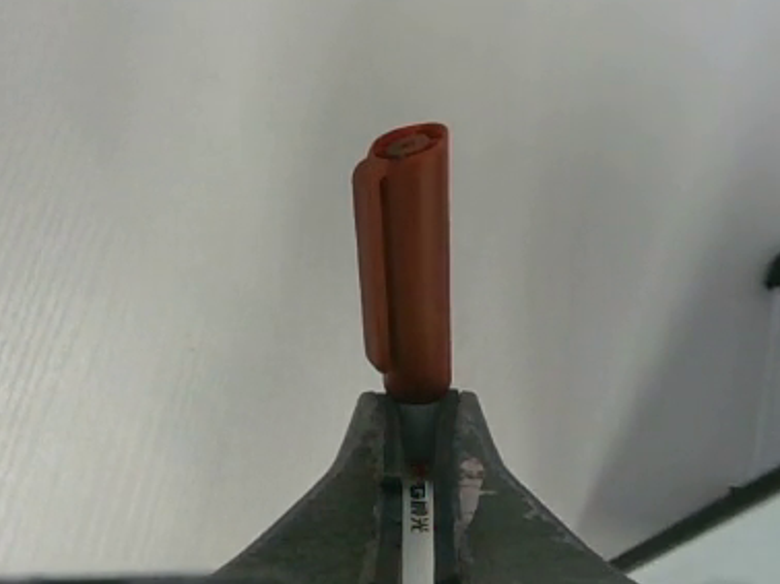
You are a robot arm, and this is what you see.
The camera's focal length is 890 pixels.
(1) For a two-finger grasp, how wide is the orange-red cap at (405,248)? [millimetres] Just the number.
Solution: 12
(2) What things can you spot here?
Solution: A capped marker or pen, dark gripper jaws, a pale surface and a dark edge at the lower right.
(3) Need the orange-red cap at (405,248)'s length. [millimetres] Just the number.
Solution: 40
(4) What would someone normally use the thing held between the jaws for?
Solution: Writing or drawing.
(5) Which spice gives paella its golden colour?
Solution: Saffron.
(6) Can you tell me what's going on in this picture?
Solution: A gripper with dark jaws is holding a marker or pen with an orange-red cap above a pale, plain surface.
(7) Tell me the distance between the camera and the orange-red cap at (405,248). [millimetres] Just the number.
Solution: 121
